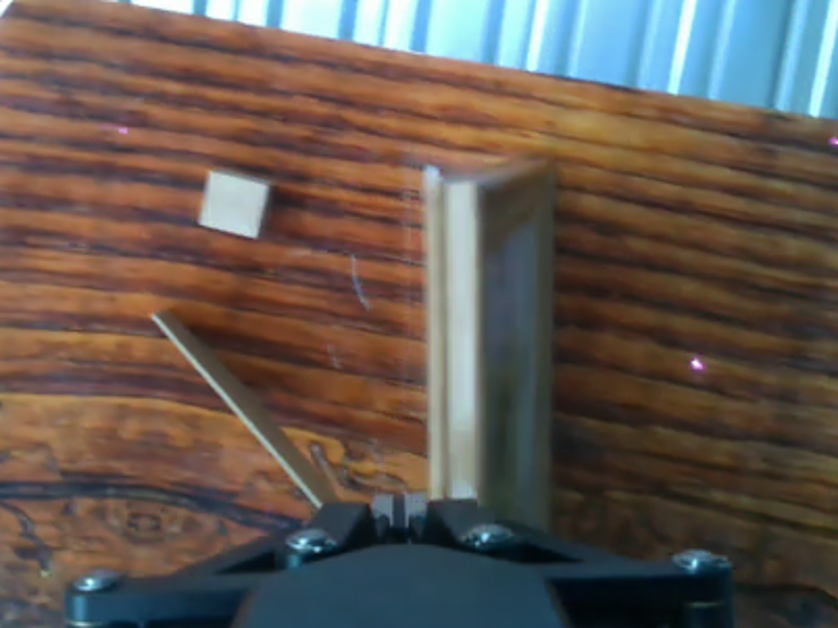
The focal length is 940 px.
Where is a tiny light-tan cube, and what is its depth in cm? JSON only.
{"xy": [236, 190], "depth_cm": 49.1}
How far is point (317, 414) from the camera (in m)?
0.541
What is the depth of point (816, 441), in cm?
54.8
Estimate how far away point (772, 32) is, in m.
0.522
